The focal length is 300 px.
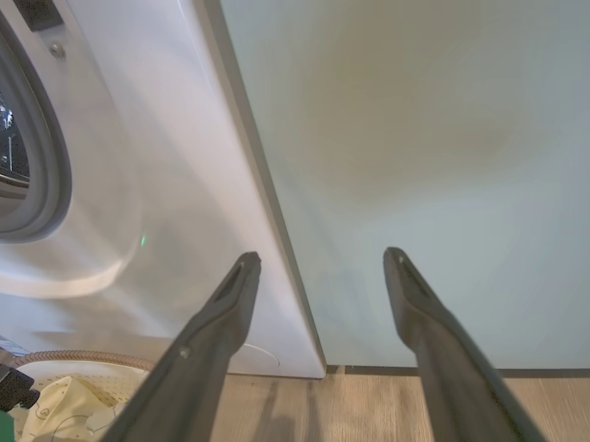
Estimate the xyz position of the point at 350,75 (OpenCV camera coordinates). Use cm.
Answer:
(2.6, -6.9, 14.0)

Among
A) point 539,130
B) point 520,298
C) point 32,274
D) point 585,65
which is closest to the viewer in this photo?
point 585,65

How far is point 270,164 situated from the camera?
0.594 feet

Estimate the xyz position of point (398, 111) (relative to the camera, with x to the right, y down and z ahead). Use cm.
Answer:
(5.2, -5.5, 14.7)

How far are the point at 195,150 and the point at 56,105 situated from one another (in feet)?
0.33

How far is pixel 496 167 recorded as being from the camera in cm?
15.9

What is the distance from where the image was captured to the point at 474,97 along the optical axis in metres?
0.14

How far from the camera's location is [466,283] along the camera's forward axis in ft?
0.75

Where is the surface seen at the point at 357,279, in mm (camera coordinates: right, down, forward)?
(51, 48, 244)

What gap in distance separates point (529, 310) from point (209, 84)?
0.30 m

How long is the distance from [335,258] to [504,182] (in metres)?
0.12

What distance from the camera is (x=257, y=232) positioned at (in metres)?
0.22

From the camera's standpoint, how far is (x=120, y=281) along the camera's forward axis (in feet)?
1.00

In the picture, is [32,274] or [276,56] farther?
[32,274]

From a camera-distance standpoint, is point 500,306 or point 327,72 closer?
point 327,72

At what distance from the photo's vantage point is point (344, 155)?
0.554 feet

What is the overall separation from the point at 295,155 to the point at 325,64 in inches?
2.04

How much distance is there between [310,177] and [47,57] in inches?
6.44

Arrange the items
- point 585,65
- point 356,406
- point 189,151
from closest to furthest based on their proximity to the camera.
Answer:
point 585,65 < point 189,151 < point 356,406

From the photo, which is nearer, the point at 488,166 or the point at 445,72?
the point at 445,72

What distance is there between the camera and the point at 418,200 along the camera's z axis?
0.18 m

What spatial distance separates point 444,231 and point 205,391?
178mm

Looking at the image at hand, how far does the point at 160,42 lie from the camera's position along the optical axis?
14.4 cm
